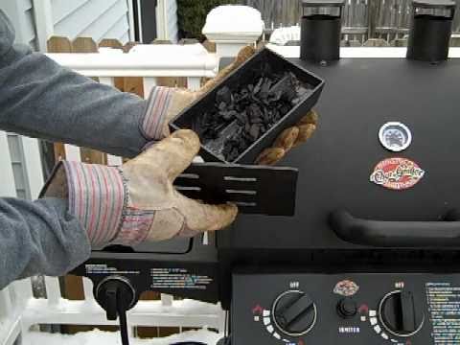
how big is the oval grill logo sticker located at 397,173 lengthwise
In metres, please.
0.08 metres.
Length of the instruction label on grill located at 178,279? In metres, please.
0.09 metres.
Planning a pinch grasp: is the black metal charcoal tray narrower than the 0.06 metres finger gap? Write 1 for yes and 0 for no.
0
What is the longest measurement of the black metal charcoal tray? In metres, please.
0.21 metres.
Before I go further, how long is the railing post cap located at 233,24? In metres, please.
0.12 metres.
The oval grill logo sticker located at 397,173 — depth? In metres, please.
1.29 metres.
What depth does the camera see the railing post cap located at 233,24 at? In metres, please.
1.80 metres.
Quick check: width of the grill control knob located at 401,313? In metres, please.
0.07 metres.
